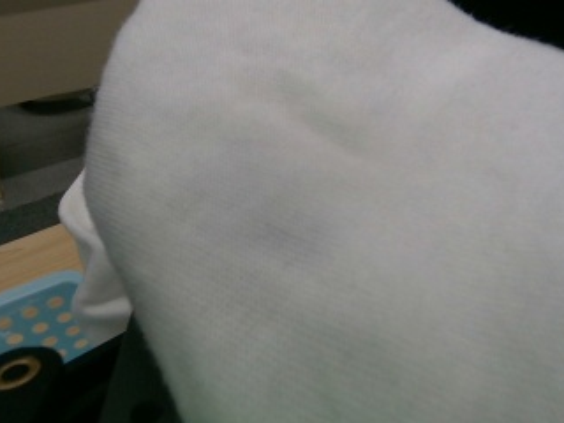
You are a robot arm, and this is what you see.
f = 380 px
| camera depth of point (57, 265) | 0.34m |
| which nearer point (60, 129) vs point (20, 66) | Point (20, 66) |
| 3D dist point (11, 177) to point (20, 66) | 0.48m |
